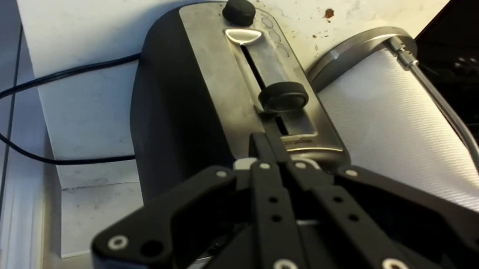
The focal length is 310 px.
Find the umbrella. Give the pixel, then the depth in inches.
umbrella not found
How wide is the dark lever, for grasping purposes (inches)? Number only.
0.9
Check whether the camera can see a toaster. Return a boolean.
true
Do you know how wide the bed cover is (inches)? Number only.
not in this picture
